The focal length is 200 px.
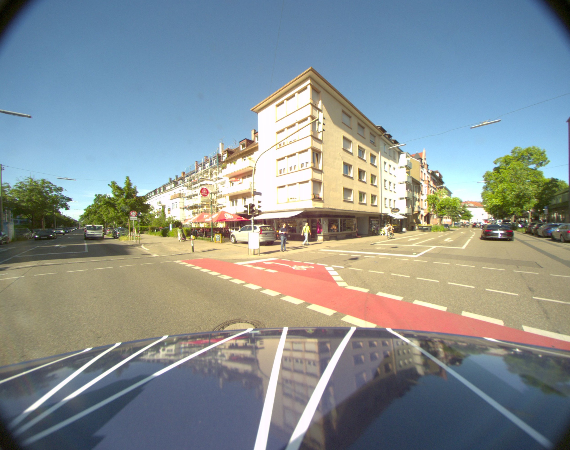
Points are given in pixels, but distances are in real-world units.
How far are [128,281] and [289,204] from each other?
13186 millimetres

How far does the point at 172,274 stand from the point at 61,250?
14628 millimetres

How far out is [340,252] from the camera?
12453 millimetres

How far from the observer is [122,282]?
20.1 feet

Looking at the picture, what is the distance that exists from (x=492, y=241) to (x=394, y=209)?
15.3 meters

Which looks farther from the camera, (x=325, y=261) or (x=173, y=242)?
(x=173, y=242)

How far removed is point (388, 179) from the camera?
31.5 meters

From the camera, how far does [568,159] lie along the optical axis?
28077mm

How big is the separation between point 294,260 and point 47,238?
125ft

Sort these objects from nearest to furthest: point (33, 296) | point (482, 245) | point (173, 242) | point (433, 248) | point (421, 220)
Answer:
point (33, 296) < point (433, 248) < point (482, 245) < point (173, 242) < point (421, 220)

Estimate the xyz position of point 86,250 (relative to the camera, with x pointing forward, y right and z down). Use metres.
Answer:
(14.78, -14.73, 1.71)

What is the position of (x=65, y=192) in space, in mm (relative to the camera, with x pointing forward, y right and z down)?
(39025, -43086, -6797)

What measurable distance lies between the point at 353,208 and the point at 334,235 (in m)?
5.05

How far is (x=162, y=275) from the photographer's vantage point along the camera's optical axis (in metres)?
6.99

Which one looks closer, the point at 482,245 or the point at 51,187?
the point at 482,245

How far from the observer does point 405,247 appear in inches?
549

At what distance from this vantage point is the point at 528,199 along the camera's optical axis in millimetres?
30911

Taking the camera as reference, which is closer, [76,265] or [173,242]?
[76,265]

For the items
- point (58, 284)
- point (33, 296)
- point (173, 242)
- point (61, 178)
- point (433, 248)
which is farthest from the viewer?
point (61, 178)

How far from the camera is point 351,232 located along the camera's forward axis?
22270mm

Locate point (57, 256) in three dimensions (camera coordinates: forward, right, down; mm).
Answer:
(11814, -13498, 1704)

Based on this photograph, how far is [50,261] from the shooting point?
1000cm

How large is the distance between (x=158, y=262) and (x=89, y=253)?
24.1ft
